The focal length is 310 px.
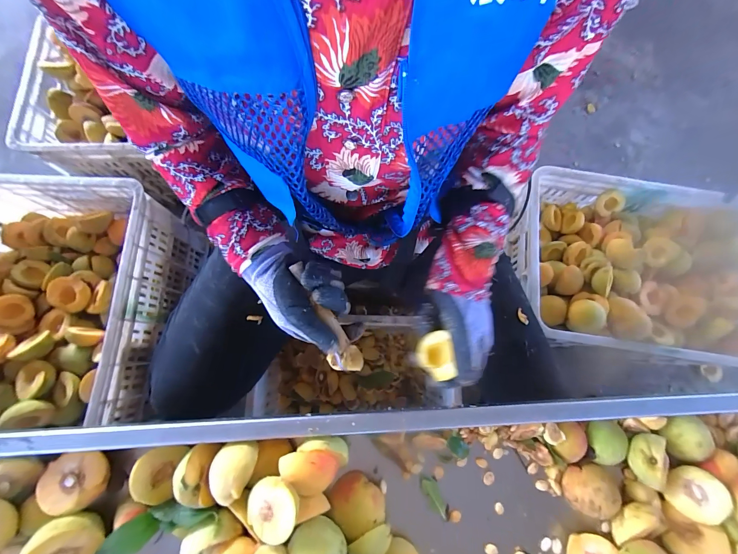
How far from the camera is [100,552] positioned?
29.7 cm

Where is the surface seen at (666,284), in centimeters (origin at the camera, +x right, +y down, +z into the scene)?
(61.4, 1.6, 64.7)

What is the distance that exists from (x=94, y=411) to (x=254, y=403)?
0.237 meters

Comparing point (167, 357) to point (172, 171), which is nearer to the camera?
point (172, 171)

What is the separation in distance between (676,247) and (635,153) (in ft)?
1.595

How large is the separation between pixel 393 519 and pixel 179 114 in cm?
51.0

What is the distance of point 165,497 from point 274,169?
38.4 cm

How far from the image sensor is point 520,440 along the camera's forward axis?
39.5cm

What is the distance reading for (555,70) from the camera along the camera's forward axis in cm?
25.7

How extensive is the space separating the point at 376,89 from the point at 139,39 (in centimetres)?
18.1

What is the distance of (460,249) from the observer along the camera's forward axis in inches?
13.70

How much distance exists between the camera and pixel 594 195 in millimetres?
691

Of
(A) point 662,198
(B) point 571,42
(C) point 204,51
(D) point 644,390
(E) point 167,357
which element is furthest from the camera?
(D) point 644,390

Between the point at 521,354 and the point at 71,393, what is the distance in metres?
0.721

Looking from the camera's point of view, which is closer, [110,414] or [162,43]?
[162,43]

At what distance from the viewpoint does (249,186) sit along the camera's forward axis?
1.214 ft

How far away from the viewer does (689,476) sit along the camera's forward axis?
35.8 cm

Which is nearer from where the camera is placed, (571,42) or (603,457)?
(571,42)

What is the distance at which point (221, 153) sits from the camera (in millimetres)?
361

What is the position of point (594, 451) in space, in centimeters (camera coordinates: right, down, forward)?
(27.2, 21.0, 37.7)

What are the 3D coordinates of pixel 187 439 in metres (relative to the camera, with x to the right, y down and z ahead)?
(-0.203, 0.182, 0.352)

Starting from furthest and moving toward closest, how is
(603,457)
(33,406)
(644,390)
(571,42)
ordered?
(644,390) → (33,406) → (603,457) → (571,42)

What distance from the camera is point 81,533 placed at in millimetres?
328
